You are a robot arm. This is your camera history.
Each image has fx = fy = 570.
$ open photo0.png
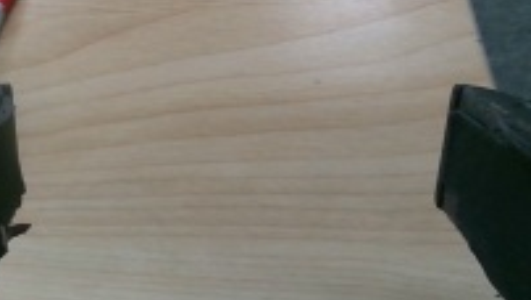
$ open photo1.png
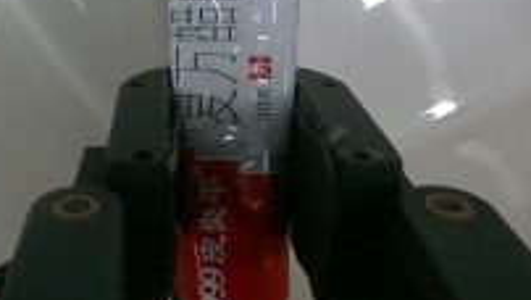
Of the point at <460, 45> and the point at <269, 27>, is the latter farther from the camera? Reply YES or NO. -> NO
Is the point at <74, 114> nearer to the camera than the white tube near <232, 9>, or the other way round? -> white tube near <232, 9>
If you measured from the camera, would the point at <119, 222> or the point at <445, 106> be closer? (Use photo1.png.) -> point at <119, 222>
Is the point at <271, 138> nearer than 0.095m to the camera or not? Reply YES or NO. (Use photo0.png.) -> NO
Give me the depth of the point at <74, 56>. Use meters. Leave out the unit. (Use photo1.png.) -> 0.137
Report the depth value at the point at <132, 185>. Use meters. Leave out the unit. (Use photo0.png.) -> 0.147
